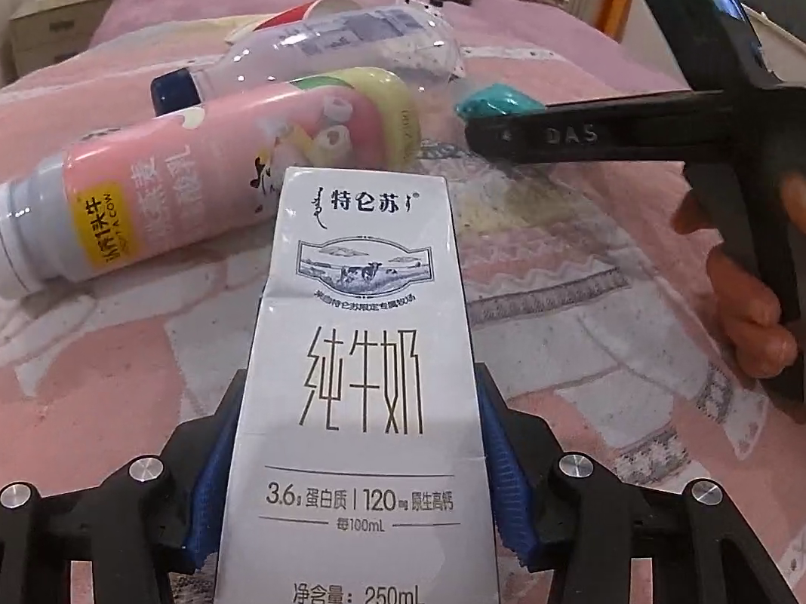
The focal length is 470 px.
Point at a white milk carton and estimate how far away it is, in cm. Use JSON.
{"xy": [357, 501], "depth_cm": 8.2}
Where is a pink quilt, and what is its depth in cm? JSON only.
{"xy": [17, 396], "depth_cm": 11.9}
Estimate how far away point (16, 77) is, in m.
1.501
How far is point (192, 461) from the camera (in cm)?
7.8
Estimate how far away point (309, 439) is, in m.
0.091
